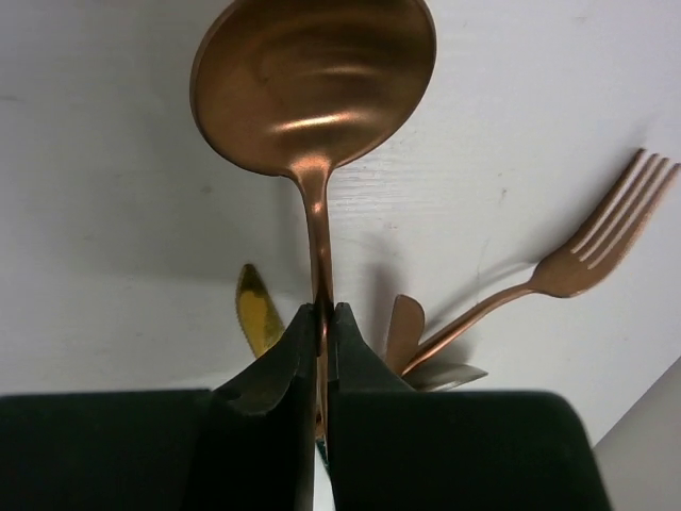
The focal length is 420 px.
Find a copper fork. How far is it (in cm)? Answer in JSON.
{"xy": [585, 260], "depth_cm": 16.4}
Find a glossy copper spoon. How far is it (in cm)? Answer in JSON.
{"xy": [303, 84], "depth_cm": 10.3}
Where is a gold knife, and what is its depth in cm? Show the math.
Position in the image: (261, 324)
Opposite edges: (237, 317), (271, 301)
Apparent size = √((271 - 237)² + (317 - 301)²) = 38 px
Actual size ≈ 1.4 cm
Depth = focal length · actual size / apparent size = 420 · 1.4 / 38 = 15.5 cm
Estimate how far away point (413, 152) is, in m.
0.129
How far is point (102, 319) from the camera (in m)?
0.142
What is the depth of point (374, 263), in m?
0.155
